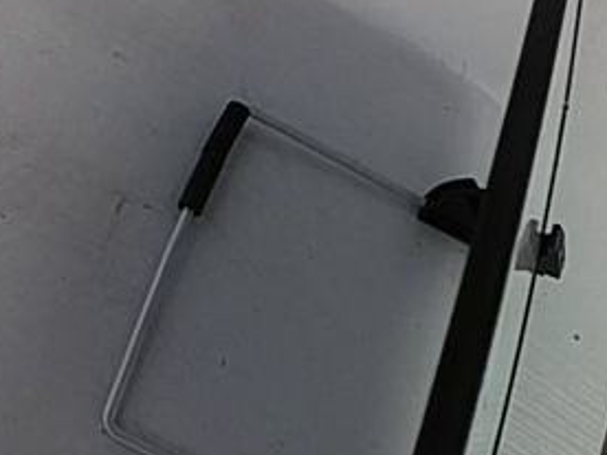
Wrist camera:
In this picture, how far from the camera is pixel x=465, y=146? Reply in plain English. Maybe 376 millimetres.
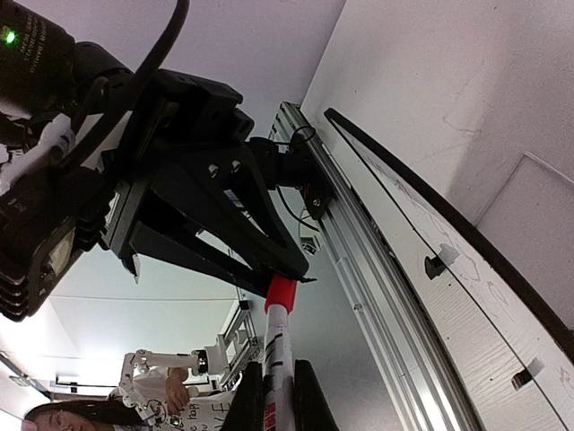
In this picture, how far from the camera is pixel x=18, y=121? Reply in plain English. Maybe 120 millimetres.
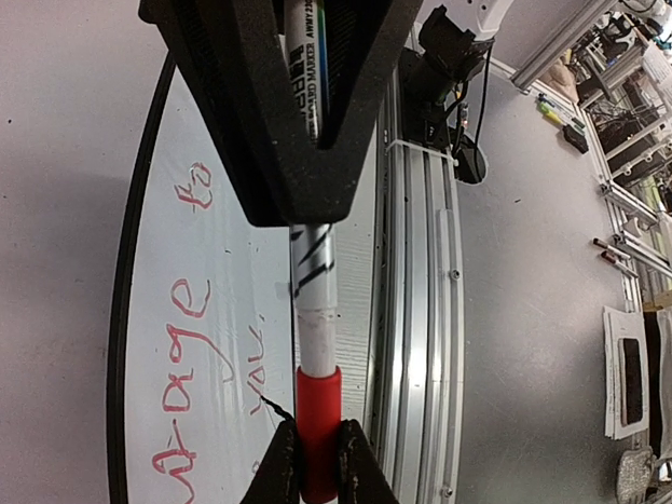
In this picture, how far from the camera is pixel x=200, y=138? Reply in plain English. Maybe 189 millimetres.
